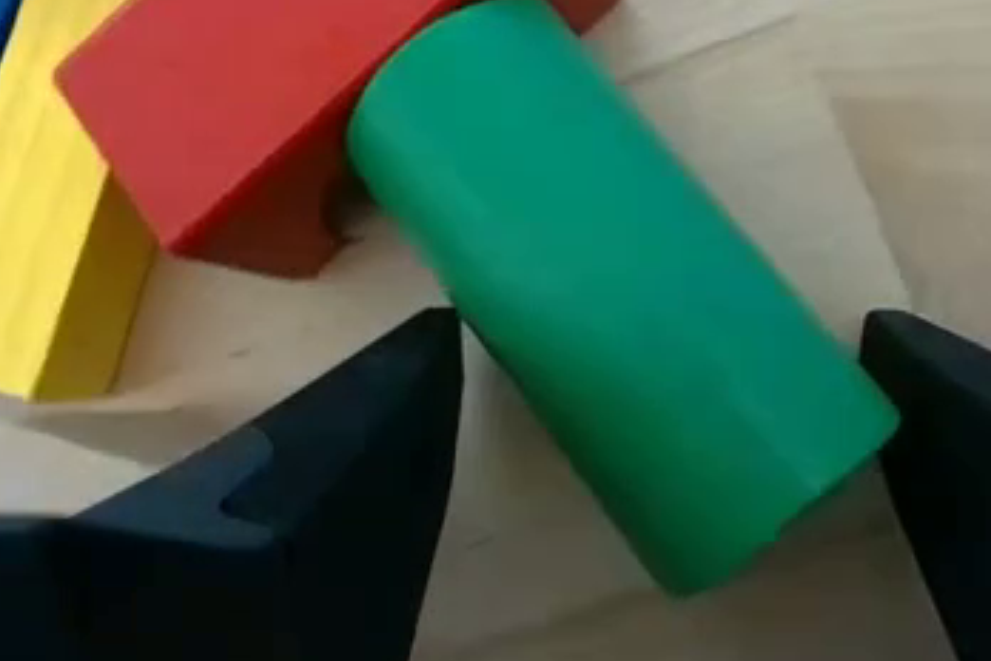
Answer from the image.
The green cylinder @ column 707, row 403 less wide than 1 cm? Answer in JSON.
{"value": false}
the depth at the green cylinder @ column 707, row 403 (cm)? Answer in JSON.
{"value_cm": 8.4}
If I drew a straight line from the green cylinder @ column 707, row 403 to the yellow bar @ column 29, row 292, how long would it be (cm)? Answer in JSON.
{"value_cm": 9.1}
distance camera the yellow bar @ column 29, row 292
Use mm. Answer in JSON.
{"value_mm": 120}
